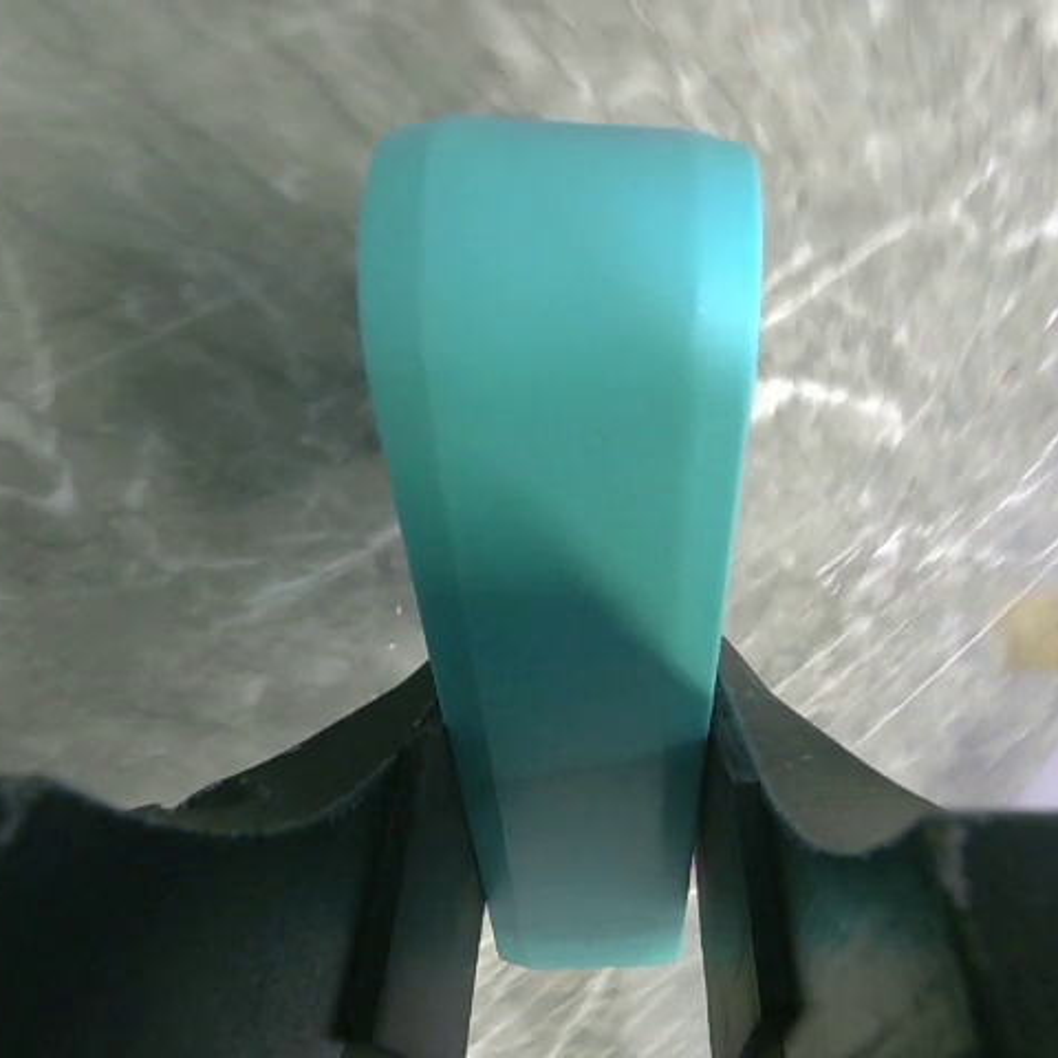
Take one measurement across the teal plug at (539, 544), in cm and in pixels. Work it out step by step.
True span ≈ 2.9 cm
Edge pixels: (406, 544), (732, 544)
Span in pixels = 732 - 406 = 326 px
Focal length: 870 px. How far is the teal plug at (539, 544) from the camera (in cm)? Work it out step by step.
Distance from the camera = focal length × true span / span in pixels = 870 × 2.9 / 326 = 7.7 cm
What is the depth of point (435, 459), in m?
0.071
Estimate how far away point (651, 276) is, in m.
0.064
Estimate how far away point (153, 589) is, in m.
0.171
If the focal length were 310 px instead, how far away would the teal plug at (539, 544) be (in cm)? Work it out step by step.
Distance from the camera = focal length × true span / span in pixels = 310 × 2.9 / 326 = 2.8 cm
